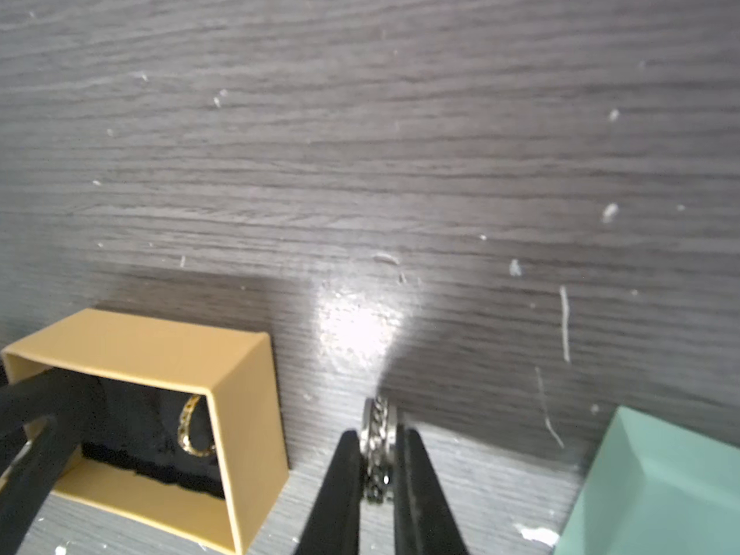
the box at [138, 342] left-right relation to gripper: left
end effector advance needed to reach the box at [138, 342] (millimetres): 25
